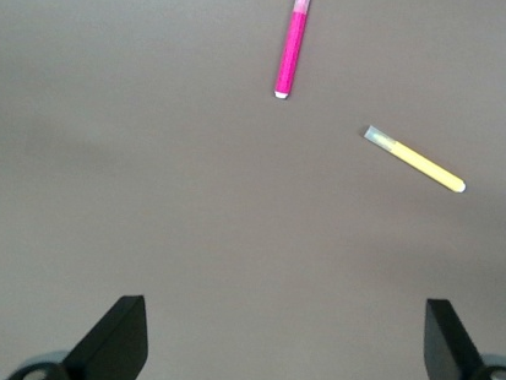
(1) Sliding a ruler held flat across the picture from its top edge downward, which of the magenta pen at 293,38 or the yellow pen at 381,139 does the ruler reach first?
Solution: the magenta pen
(2) Turn the image a quarter turn anticlockwise: which of the magenta pen at 293,38 or the yellow pen at 381,139 is then nearer the left-hand edge?
Solution: the magenta pen
(3) Suppose someone exchanges the positions of the magenta pen at 293,38 and the yellow pen at 381,139; where would the magenta pen at 293,38 sit relative to the yellow pen at 381,139 in the photo, right or left?
Solution: right
(4) If a vertical crop line were drawn between the yellow pen at 381,139 and the magenta pen at 293,38, which side, right or left, should you keep to retain the yellow pen at 381,139?
Solution: right
